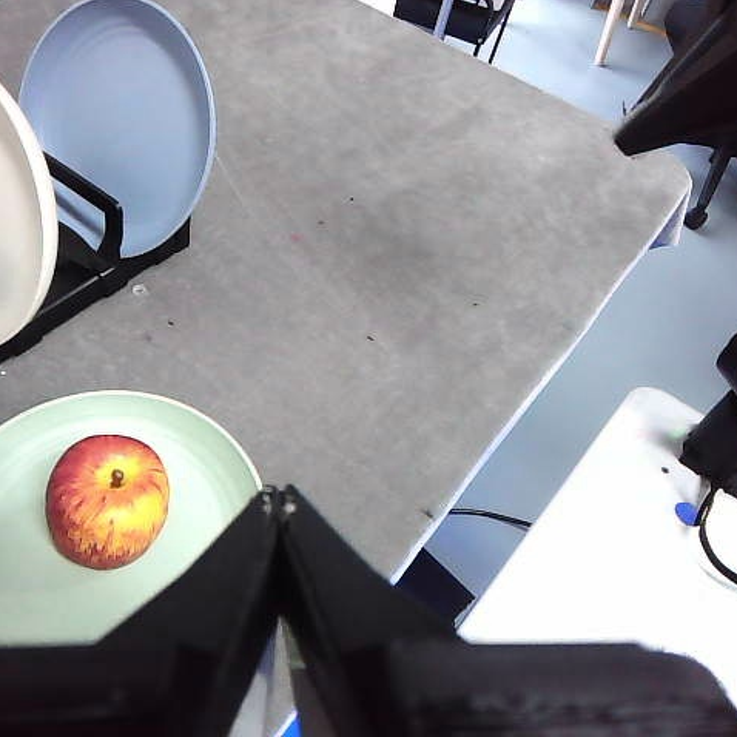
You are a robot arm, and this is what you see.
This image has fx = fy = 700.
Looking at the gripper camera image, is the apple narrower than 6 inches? yes
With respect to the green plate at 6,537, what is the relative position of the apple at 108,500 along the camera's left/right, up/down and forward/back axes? right by 2.8 inches, then up by 1.2 inches, then back by 1.6 inches
